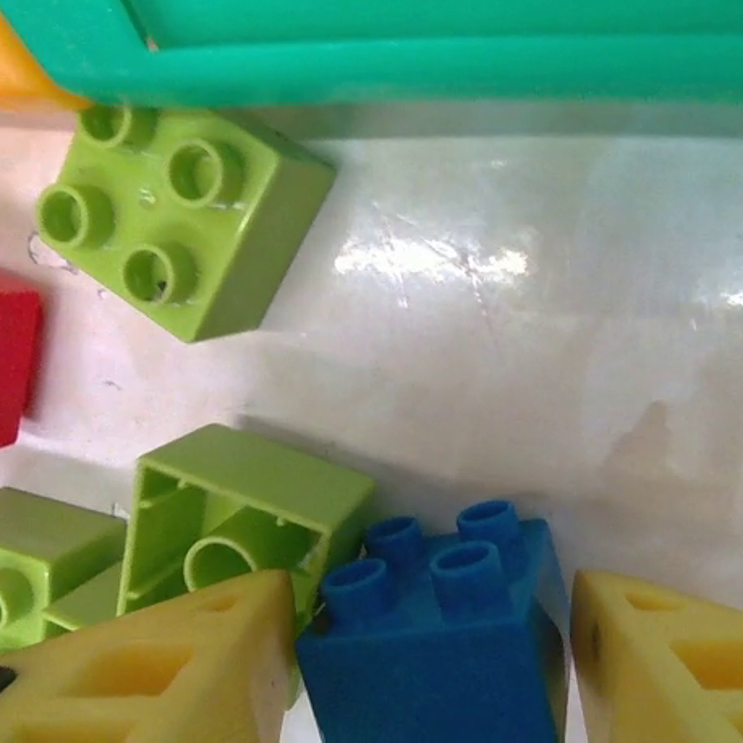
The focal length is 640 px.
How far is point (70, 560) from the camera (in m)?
0.113
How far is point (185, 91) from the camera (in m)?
0.074
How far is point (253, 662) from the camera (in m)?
0.074
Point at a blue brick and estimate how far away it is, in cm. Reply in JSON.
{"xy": [437, 670], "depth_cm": 7.8}
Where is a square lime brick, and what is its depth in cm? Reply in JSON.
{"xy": [186, 217], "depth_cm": 9.0}
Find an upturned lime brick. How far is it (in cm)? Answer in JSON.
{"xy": [243, 509], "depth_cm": 10.2}
